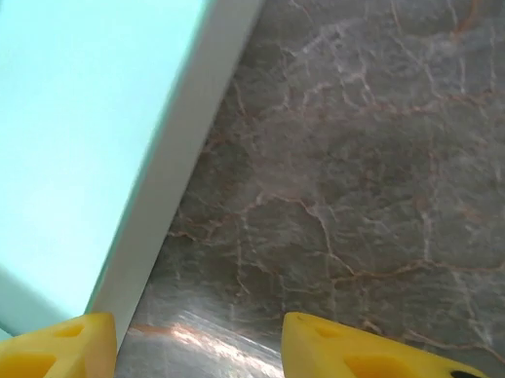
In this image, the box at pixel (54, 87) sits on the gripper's left.
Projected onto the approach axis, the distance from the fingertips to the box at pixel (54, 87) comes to 6 cm.
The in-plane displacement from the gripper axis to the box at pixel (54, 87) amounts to 5 cm to the left and 5 cm up.
